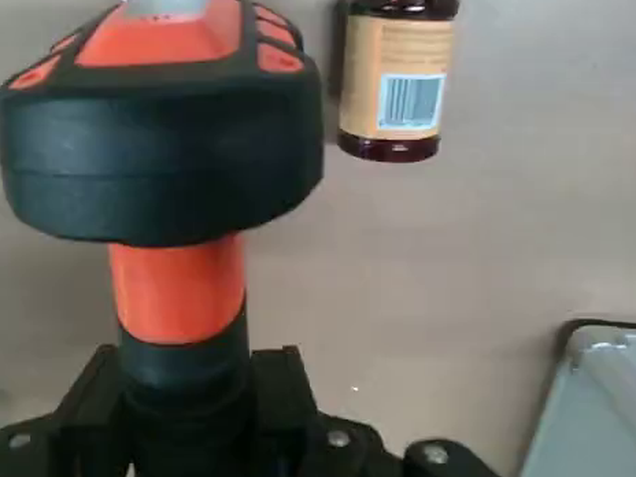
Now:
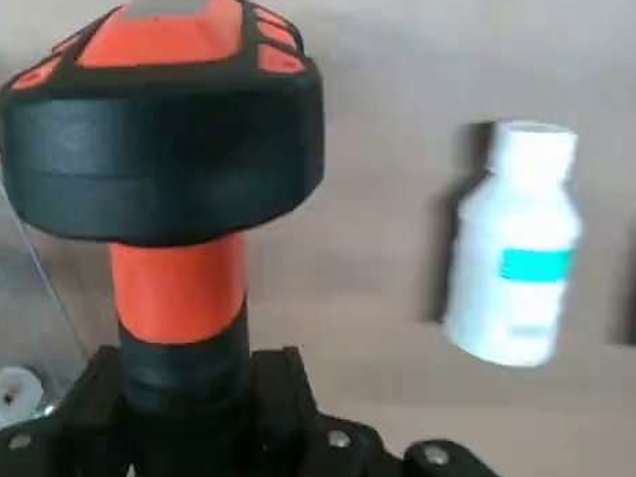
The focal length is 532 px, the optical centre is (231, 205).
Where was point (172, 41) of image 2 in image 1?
moved
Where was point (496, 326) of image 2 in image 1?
hidden
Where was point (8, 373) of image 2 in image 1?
out of view
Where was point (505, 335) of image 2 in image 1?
hidden
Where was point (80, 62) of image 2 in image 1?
on the gripper
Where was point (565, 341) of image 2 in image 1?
hidden
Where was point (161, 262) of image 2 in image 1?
moved
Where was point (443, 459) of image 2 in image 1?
on the gripper
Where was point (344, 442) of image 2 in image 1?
on the gripper
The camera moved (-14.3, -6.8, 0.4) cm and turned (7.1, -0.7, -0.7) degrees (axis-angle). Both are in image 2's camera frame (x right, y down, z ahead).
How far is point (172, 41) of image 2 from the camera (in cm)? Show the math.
Match in image 1: it moved, so can't triangulate
Depth by eye ~ 9.7 cm
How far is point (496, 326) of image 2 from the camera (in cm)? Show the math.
Match in image 1: hidden, so can't triangulate
Depth by eye ~ 22.3 cm
